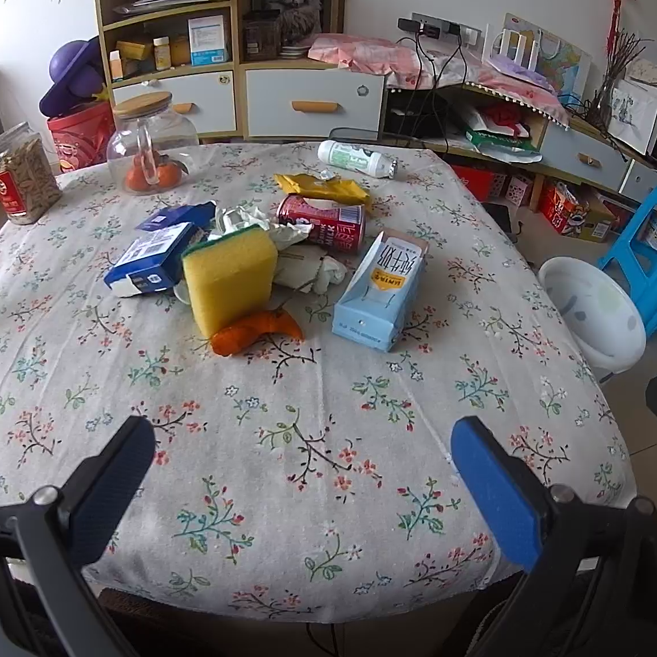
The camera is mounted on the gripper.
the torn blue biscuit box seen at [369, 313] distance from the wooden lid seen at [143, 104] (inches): 15.3
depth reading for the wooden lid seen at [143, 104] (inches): 14.1
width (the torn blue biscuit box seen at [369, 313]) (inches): 2.0
